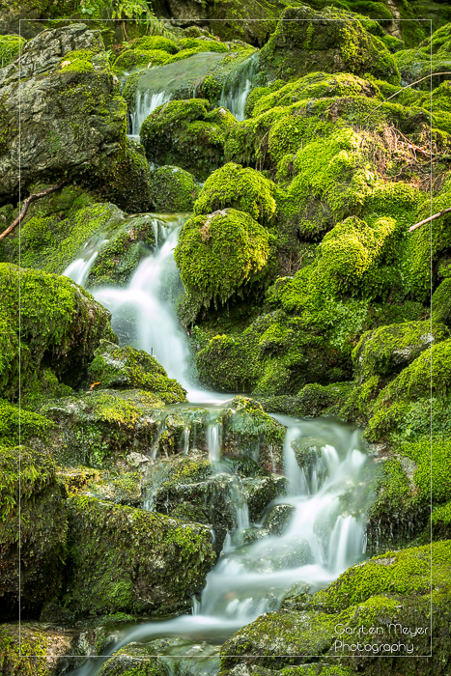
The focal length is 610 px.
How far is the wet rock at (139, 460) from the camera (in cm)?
624.2
